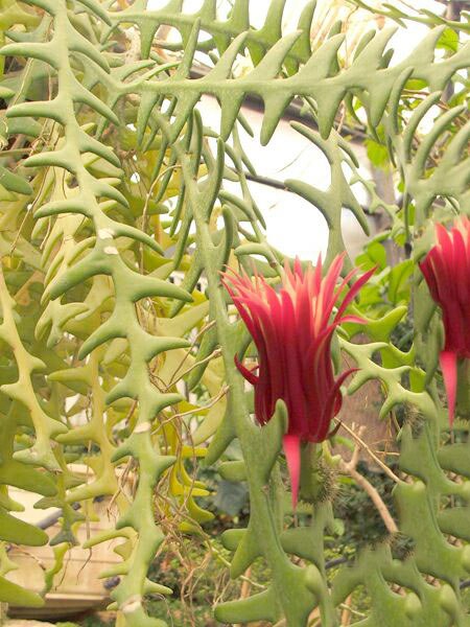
Whats the length of the red petal at pixel <292, 463>
Answer in centimetres.
3.5 centimeters.
What size is the red flower tube at pixel <296, 348> along its longest edge (centimetres)?
11.7 centimeters.
the red flower tube at pixel <296, 348> how wide
Answer in centimetres.
6.4 centimeters.
